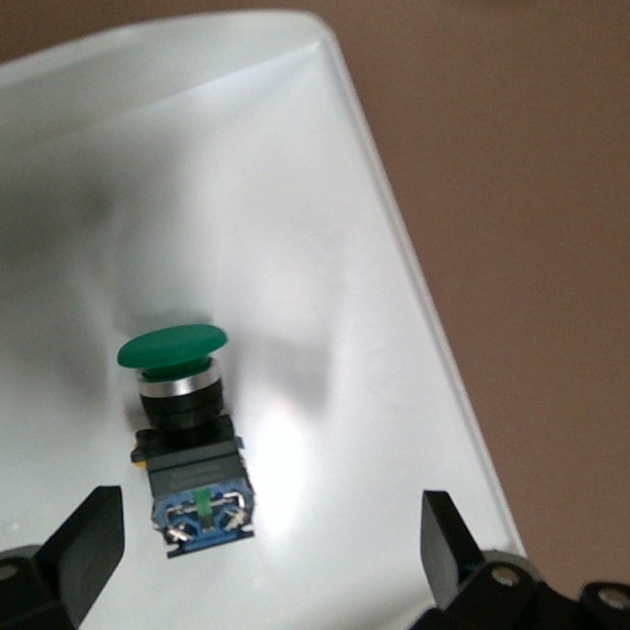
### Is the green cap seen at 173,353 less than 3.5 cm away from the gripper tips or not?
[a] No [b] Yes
a

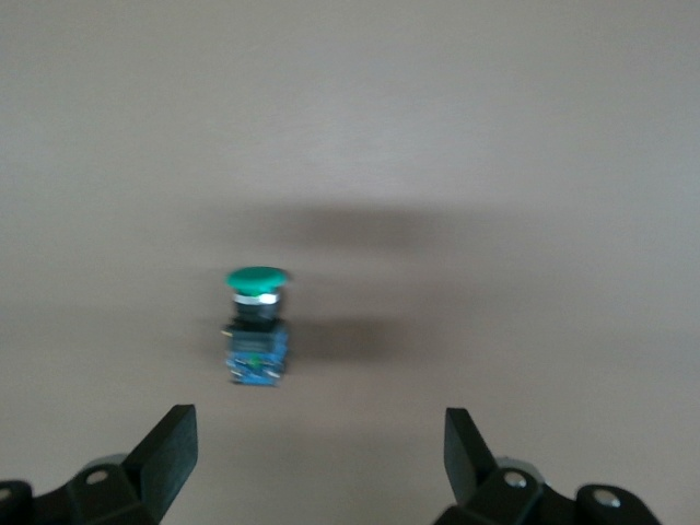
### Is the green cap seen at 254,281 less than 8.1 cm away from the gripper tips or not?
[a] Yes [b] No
b

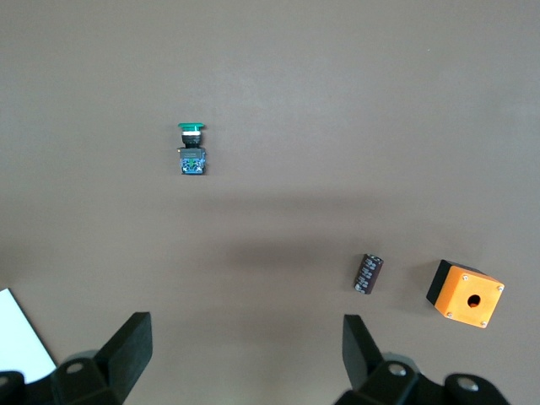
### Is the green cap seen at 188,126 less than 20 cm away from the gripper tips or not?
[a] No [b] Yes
a

